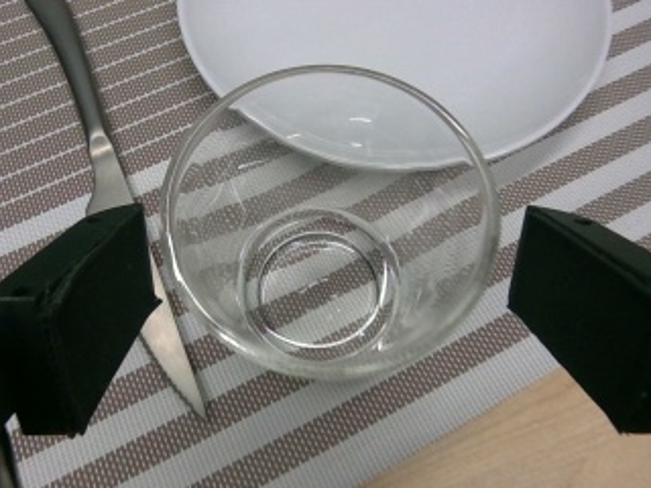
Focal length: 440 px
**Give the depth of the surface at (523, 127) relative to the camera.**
0.186 m.

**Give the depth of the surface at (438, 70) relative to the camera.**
0.207 m.

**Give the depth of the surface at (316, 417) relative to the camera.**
0.160 m.

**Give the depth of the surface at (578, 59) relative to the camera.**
0.199 m.

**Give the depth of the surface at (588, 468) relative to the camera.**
0.158 m.

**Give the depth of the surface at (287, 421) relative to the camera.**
0.159 m.

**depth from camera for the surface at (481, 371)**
0.168 m.

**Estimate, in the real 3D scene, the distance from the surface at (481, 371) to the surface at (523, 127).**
0.101 m.

